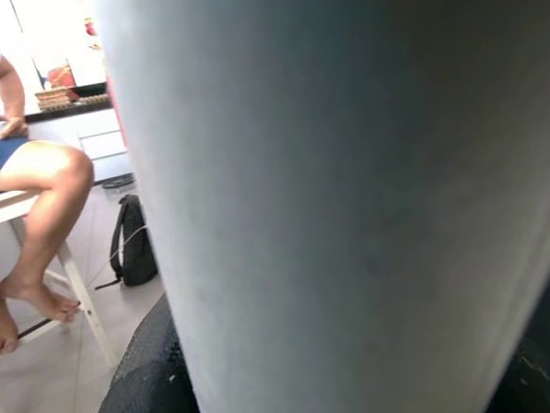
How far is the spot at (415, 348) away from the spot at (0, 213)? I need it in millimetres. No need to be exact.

1147 millimeters

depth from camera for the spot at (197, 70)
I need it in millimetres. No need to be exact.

52 millimeters

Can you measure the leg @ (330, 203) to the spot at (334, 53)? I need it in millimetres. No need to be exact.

20 millimeters

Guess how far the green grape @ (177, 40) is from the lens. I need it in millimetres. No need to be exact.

No green grape in view, so I can't say.

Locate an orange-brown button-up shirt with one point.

I can't answer that: there isn't an orange-brown button-up shirt in the photo.

